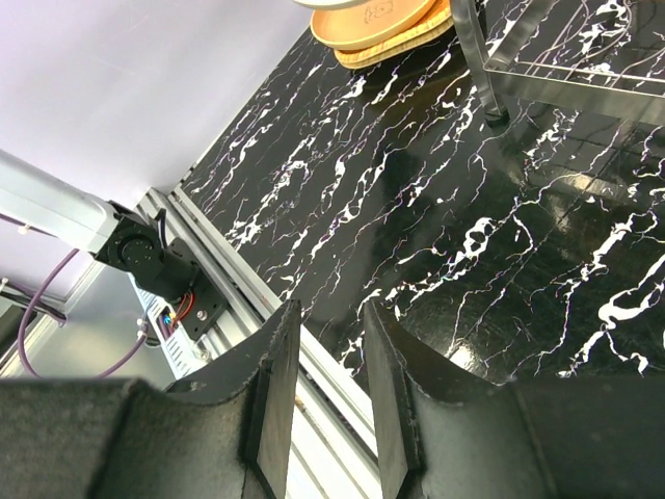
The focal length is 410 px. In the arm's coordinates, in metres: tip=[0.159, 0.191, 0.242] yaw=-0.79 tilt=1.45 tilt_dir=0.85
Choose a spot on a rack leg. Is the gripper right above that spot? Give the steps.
Rack leg: pixel (464, 18)
Where the gripper would land: (492, 410)
Error right in the picture ≈ 0.070 m (measured in the arm's xy plane; from this camera angle, the point appears left of the landing spot)
Error up in the picture ≈ 0.281 m
Picture right, in the arm's axes = (cos(yaw), sin(yaw)) = (cos(-0.79), sin(-0.79)) = (0.704, -0.710)
Picture up, in the arm's axes = (-sin(yaw), cos(yaw)) = (0.710, 0.704)
Move = error right × picture right + error up × picture up = 0.070 × (0.704, -0.710) + 0.281 × (0.710, 0.704) = (0.249, 0.148) m
New position = tip + move = (0.159, 0.191) + (0.249, 0.148) = (0.408, 0.339) m
Length of the move = √(0.249² + 0.148²) = 0.290 m
Lined up (within 0.02 m)? 0.290 ≥ 0.02, so no
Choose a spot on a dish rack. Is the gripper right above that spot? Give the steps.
Dish rack: pixel (580, 54)
Where the gripper would land: (492, 410)
Error right in the picture ≈ 0.158 m
Error up in the picture ≈ 0.326 m
Picture right, in the arm's axes = (cos(yaw), sin(yaw)) = (cos(-0.79), sin(-0.79)) = (0.704, -0.710)
Picture up, in the arm's axes = (-sin(yaw), cos(yaw)) = (0.710, 0.704)
Move = error right × picture right + error up × picture up = 0.158 × (0.704, -0.710) + 0.326 × (0.710, 0.704) = (0.343, 0.117) m
New position = tip + move = (0.159, 0.191) + (0.343, 0.117) = (0.502, 0.308) m
Length of the move = √(0.343² + 0.117²) = 0.362 m
Lined up (within 0.02 m)? 0.362 ≥ 0.02, so no
